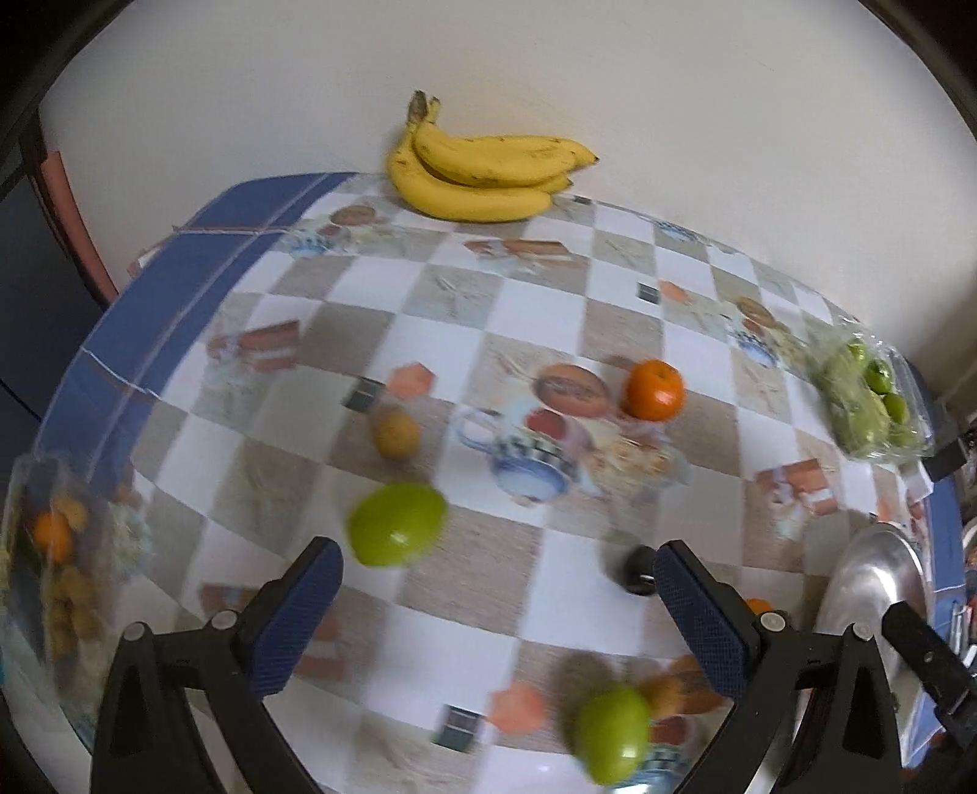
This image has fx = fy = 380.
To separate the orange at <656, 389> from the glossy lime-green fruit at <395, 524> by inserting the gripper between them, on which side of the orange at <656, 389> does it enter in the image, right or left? left
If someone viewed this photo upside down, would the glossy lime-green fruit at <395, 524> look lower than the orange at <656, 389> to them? no
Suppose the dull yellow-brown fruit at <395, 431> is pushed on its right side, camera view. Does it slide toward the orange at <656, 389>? no
